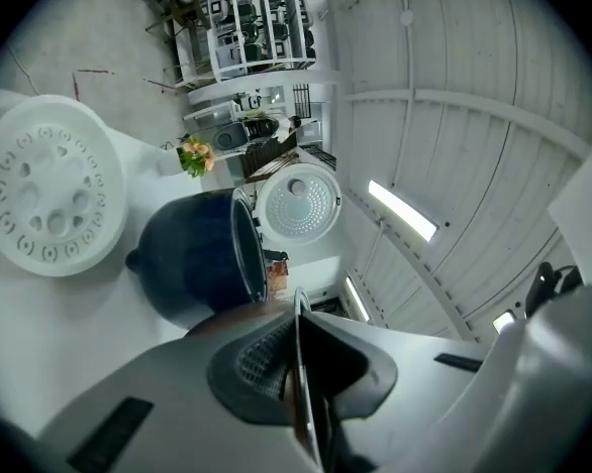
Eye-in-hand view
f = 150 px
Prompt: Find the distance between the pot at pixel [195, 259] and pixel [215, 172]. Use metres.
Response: 3.121 m

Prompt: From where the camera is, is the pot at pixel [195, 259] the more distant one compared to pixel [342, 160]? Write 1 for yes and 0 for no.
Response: 0

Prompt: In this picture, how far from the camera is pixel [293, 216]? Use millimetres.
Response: 462 mm

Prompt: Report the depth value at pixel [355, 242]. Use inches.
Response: 145.3 in

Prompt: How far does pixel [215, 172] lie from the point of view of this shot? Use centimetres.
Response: 264.3 cm

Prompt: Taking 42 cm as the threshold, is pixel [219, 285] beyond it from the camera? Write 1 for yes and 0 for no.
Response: 0

